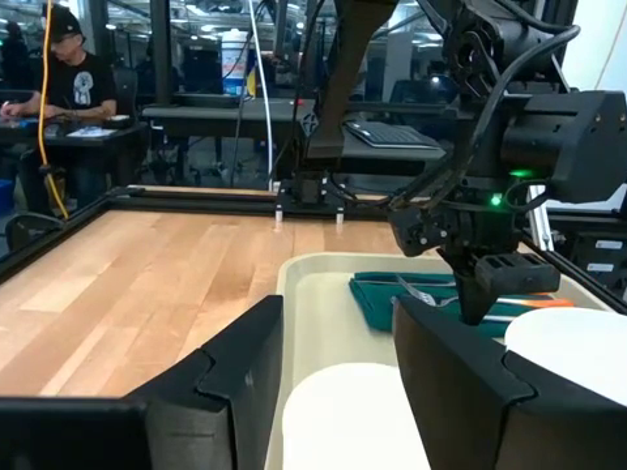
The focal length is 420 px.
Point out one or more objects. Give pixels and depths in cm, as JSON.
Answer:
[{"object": "person", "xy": [71, 78], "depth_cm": 210.6}]

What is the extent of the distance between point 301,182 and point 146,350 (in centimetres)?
43.5

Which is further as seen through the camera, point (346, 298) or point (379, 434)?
point (346, 298)

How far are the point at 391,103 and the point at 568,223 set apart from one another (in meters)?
2.808

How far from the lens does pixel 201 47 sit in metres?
2.750

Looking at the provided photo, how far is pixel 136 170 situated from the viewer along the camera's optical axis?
2.146 meters

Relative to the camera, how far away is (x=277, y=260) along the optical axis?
591mm

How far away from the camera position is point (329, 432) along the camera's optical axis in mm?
196

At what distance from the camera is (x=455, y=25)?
379mm

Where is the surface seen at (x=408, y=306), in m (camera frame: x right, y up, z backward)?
(0.022, -0.016, -0.098)

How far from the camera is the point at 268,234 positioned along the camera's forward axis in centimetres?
68.3

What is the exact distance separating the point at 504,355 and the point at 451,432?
0.017 m

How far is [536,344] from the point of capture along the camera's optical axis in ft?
0.975

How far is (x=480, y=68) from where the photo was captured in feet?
1.155

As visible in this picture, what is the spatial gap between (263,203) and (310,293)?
344mm

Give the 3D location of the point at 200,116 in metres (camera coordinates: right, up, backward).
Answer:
(-0.289, 0.301, -1.067)

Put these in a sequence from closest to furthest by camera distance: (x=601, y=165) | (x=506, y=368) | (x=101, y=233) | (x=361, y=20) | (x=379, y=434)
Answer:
(x=506, y=368) → (x=379, y=434) → (x=601, y=165) → (x=361, y=20) → (x=101, y=233)

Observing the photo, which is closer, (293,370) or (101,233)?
(293,370)
